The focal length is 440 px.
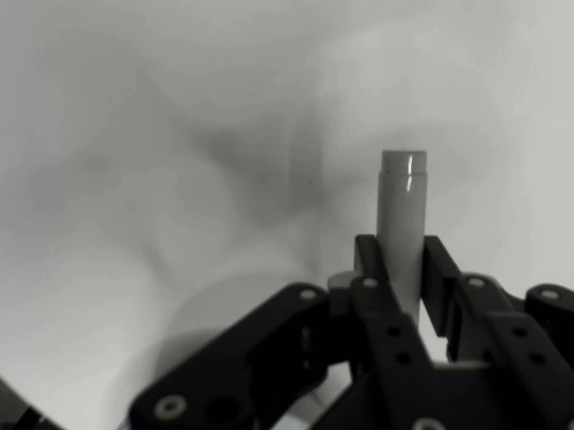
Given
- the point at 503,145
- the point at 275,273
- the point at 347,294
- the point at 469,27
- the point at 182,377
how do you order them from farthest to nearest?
the point at 275,273 > the point at 503,145 > the point at 469,27 > the point at 347,294 > the point at 182,377

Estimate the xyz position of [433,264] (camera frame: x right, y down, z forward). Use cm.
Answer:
(4.9, 1.7, 14.4)

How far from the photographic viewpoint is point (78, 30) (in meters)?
0.246

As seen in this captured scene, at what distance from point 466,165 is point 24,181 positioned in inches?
10.65

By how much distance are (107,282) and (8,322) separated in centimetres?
7.6

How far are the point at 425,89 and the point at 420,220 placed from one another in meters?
0.122

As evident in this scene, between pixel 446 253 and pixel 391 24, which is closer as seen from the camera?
pixel 446 253

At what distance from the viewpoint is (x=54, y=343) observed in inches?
12.50

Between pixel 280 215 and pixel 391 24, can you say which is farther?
pixel 280 215

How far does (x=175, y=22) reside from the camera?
24.3 cm

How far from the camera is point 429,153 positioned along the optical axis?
0.878 feet

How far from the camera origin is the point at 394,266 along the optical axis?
16.1 cm

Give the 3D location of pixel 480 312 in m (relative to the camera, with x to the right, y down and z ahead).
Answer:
(0.049, 0.025, 0.109)

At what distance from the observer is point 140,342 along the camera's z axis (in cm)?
31.9

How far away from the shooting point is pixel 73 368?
0.326m

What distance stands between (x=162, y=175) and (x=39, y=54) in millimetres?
90

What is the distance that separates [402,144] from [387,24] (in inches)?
2.72

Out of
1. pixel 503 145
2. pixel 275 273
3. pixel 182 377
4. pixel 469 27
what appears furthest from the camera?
pixel 275 273

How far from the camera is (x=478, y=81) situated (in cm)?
25.2

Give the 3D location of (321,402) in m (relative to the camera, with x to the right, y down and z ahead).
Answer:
(0.027, 0.146, 0.340)

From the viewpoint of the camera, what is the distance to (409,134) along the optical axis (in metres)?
0.264

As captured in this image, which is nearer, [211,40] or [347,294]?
[347,294]

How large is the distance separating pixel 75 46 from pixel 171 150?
7.3cm
